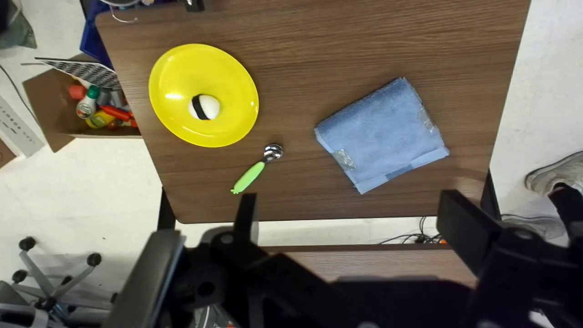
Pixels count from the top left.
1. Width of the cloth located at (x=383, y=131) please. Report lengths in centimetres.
In reality, the cloth located at (x=383, y=131) is 17.6 cm wide.
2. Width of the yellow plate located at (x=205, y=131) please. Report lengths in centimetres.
In reality, the yellow plate located at (x=205, y=131) is 19.0 cm wide.
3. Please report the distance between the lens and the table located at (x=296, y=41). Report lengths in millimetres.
The table located at (x=296, y=41) sits 522 mm from the camera.
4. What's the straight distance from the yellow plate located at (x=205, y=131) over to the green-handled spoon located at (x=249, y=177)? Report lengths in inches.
The actual distance between the yellow plate located at (x=205, y=131) and the green-handled spoon located at (x=249, y=177) is close to 5.0 in.
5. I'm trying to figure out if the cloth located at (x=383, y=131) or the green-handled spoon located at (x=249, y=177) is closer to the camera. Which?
Between the cloth located at (x=383, y=131) and the green-handled spoon located at (x=249, y=177), the one closer to the camera is the cloth.
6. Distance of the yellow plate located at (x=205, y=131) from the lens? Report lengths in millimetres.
From the lens, the yellow plate located at (x=205, y=131) is about 627 mm away.
